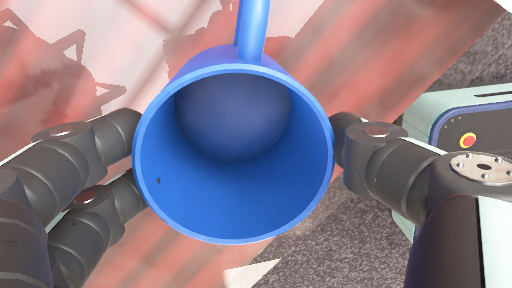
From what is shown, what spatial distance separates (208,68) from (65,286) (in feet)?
0.290

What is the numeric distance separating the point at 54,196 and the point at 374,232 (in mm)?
1450

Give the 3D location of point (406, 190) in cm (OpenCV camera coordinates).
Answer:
(4.9, 1.5, 10.2)

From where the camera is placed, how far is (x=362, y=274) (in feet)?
4.833

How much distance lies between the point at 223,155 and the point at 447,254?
172 mm

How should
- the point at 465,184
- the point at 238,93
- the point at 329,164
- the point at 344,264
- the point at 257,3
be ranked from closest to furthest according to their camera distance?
the point at 465,184 < the point at 257,3 < the point at 329,164 < the point at 238,93 < the point at 344,264

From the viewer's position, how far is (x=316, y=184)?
152 millimetres

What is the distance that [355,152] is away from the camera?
0.122m

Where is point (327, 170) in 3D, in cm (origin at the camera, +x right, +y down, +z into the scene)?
(3.3, 1.2, 14.3)

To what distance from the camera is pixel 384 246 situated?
1410mm

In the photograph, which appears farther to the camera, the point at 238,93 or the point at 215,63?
the point at 238,93

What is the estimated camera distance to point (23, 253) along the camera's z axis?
6.3 cm

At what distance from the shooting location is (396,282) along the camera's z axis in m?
1.517

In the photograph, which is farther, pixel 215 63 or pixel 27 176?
pixel 215 63

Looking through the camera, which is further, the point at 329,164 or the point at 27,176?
the point at 329,164

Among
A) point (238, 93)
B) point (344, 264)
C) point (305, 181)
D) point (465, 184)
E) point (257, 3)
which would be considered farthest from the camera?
point (344, 264)

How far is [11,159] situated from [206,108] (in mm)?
124

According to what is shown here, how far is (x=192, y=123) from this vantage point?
0.212 meters

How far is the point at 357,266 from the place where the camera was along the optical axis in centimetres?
144.8

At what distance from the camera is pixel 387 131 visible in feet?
0.405

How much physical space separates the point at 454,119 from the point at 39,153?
99.9 cm

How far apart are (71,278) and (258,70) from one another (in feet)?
0.320

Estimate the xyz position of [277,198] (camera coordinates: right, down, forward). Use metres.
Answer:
(0.012, 0.031, 0.175)
